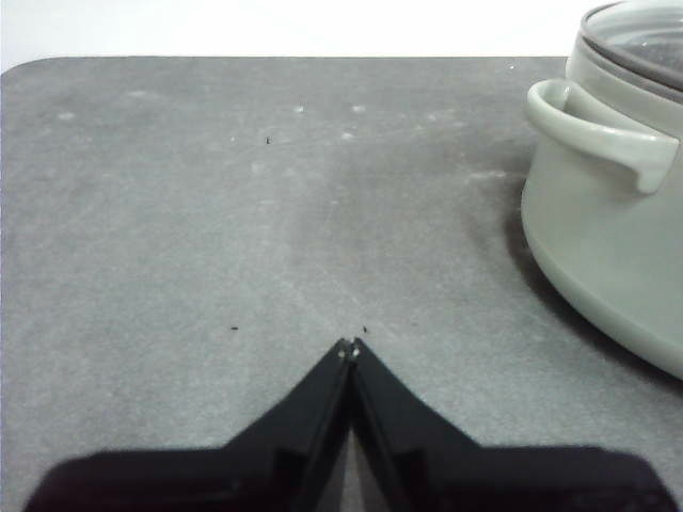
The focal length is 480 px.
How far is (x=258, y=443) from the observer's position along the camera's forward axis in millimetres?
80

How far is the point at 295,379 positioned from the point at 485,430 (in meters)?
0.09

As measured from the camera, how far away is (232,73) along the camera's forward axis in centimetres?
61.5

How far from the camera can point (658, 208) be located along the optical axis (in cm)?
19.6

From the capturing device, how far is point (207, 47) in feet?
2.21

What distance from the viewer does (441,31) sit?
68.2 cm

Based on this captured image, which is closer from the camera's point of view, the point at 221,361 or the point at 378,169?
the point at 221,361

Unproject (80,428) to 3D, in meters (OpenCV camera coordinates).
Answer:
(-0.120, 0.076, 0.217)

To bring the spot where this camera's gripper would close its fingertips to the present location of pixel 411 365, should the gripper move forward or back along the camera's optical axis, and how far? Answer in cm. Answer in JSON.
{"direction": "forward", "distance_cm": 11.6}

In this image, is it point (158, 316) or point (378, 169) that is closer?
point (158, 316)

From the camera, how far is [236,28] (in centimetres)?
66.1

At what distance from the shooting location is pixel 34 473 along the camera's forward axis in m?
0.20

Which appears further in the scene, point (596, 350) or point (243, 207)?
point (243, 207)

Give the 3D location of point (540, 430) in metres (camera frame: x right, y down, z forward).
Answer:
(0.086, 0.079, 0.220)

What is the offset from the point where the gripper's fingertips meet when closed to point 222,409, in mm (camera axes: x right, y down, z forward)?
(-59, 44, 93)

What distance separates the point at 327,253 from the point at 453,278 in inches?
3.28

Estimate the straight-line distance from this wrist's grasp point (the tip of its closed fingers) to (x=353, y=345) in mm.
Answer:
4

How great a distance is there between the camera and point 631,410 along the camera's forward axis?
0.753 ft

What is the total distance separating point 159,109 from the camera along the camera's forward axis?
0.51 metres

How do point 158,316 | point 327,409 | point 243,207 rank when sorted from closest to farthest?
point 327,409 < point 158,316 < point 243,207

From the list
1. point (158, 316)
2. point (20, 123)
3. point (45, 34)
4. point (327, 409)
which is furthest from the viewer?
point (45, 34)

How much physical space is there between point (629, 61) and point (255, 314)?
0.22 metres

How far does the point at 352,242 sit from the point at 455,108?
0.909 feet

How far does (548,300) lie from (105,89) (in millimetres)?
529

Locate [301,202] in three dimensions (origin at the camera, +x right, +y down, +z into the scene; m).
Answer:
(-0.037, -0.042, 0.372)

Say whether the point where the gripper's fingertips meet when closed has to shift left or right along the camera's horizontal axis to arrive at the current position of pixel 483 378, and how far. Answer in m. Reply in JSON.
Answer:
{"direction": "right", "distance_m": 0.067}

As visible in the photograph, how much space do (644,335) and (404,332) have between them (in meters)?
0.11
